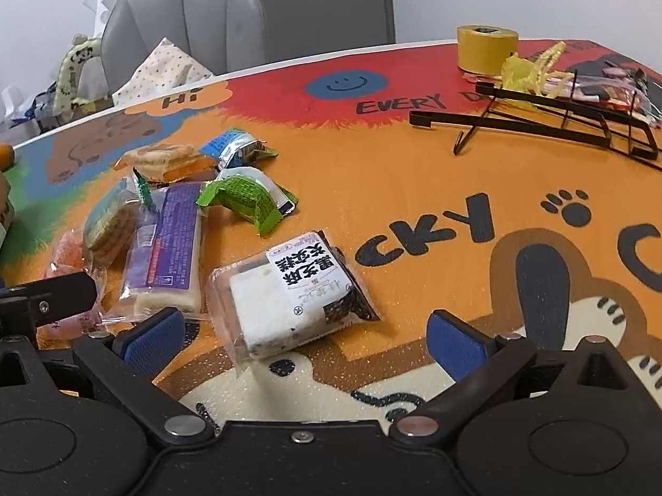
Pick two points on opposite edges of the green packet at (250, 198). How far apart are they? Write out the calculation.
Actual size ≈ 5.5 cm
Opposite edges: (214, 180), (285, 215)
Size in pixels = √((285 − 214)² + (215 − 180)²) = 79 px
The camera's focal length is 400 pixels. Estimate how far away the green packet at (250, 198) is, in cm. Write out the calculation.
Depth = focal length × actual size / size in pixels = 400 × 5.5 / 79 = 27.8 cm
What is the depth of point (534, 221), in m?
0.23
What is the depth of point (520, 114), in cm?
33.9
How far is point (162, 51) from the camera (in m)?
0.95
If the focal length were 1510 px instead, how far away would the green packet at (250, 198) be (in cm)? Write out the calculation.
Depth = focal length × actual size / size in pixels = 1510 × 5.5 / 79 = 105.1 cm
